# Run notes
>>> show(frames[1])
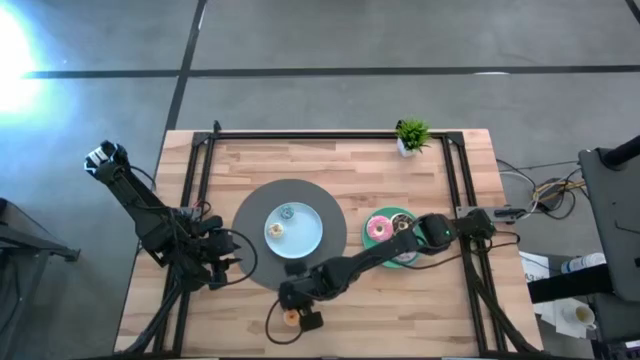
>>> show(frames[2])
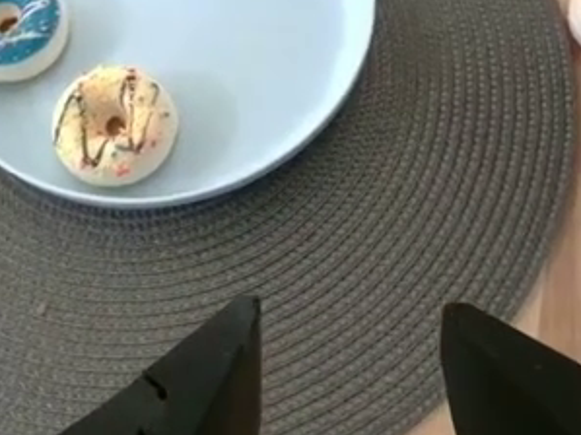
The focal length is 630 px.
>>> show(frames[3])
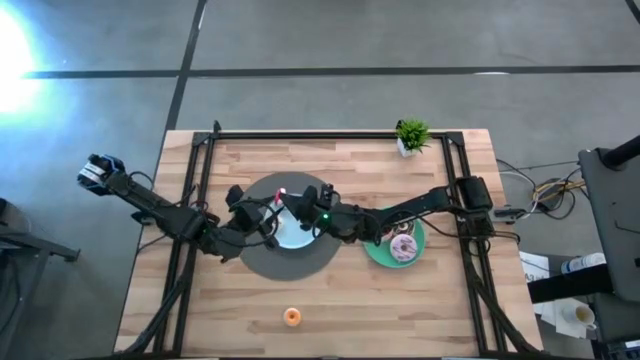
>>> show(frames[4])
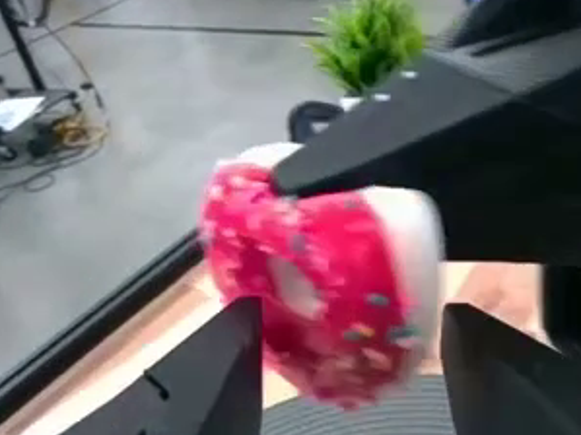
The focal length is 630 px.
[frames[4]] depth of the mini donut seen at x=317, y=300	98 millimeters
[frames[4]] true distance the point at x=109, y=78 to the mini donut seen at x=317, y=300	4248 millimeters
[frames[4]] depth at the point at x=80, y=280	2270 millimeters
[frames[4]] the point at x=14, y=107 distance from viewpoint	3599 millimeters
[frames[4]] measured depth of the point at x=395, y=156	98 millimeters
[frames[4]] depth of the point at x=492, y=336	90 millimeters
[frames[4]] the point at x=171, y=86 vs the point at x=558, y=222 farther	the point at x=171, y=86
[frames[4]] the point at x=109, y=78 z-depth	4081 millimeters
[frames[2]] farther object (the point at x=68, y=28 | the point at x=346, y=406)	the point at x=68, y=28
